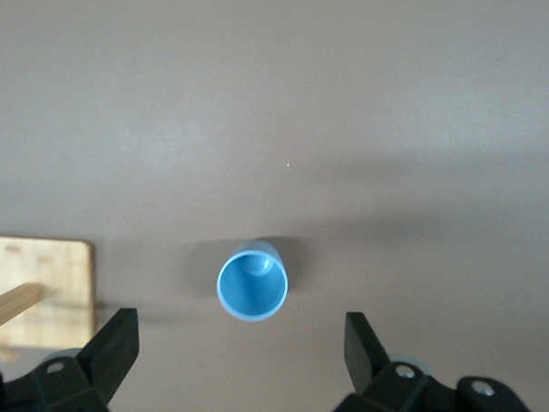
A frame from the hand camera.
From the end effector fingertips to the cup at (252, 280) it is 13 in.
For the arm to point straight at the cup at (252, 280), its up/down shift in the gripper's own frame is 3 in down.
